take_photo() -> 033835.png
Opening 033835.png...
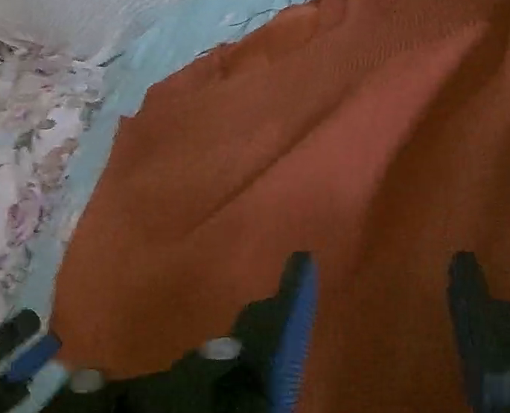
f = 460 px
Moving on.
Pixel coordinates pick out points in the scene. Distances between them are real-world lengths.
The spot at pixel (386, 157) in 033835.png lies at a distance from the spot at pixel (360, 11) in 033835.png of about 0.126 m.
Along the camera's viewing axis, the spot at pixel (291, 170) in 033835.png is 0.227 m out.
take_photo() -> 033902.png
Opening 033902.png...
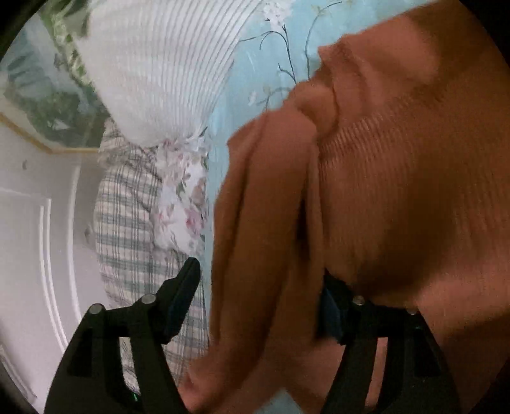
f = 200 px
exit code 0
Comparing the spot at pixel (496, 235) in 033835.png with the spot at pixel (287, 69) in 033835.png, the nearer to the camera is the spot at pixel (496, 235) in 033835.png.
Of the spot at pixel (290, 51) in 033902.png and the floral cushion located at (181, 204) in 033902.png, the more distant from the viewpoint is the floral cushion located at (181, 204) in 033902.png.
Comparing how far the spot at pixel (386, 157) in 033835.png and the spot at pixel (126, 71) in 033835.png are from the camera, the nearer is the spot at pixel (386, 157) in 033835.png.
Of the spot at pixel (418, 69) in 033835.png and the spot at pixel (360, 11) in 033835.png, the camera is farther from the spot at pixel (360, 11) in 033835.png.
